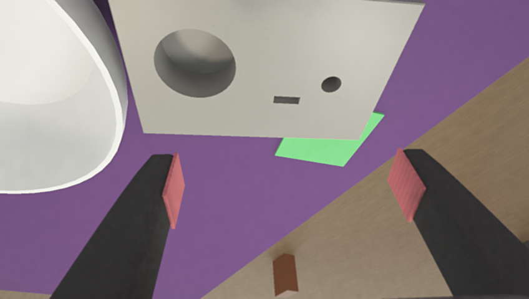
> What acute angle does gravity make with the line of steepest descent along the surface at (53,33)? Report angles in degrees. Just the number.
90
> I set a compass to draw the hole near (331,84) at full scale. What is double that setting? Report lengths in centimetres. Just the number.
1
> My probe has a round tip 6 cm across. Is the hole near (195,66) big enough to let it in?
no
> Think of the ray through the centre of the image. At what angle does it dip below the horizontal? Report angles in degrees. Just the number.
40
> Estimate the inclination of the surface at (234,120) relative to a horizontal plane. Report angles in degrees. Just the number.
0
